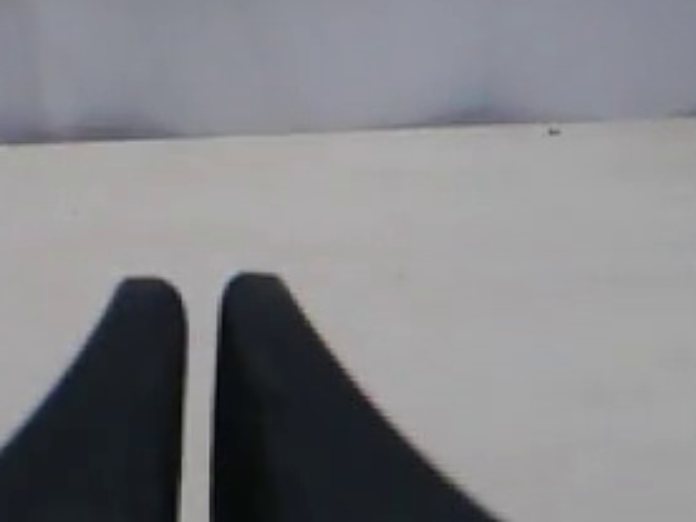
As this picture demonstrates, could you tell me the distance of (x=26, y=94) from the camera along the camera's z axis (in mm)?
734

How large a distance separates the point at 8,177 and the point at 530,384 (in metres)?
0.33

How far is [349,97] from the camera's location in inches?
29.47

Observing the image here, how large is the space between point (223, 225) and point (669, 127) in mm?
274

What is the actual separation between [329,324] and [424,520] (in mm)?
490

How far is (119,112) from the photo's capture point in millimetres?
745

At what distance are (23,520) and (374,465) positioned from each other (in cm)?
2.4

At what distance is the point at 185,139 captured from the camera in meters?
0.75

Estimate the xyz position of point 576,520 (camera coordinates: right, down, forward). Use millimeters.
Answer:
(76, 86, 462)

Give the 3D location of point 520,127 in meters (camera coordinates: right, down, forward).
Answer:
(0.102, -0.080, 0.755)

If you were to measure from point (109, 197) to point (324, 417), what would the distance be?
60.2 cm

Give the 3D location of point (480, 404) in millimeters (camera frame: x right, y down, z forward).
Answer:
(51, 55, 518)

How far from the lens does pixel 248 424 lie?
0.305ft

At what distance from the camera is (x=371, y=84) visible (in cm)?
74.5

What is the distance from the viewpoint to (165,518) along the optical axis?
8.0cm

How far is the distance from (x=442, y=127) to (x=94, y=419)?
0.68 m

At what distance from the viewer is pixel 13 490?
7.9 cm

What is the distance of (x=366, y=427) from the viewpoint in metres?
0.09
